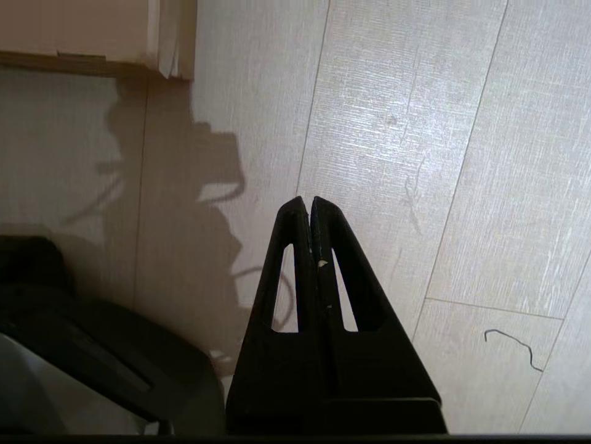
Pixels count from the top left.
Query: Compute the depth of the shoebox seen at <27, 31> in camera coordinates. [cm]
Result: approx. 30.9 cm
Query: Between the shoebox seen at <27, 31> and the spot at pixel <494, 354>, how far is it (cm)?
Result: approx. 65.9 cm
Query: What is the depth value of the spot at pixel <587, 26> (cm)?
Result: approx. 45.7 cm
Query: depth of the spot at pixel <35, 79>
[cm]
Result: approx. 46.1 cm
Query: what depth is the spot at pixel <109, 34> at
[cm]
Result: approx. 31.1 cm
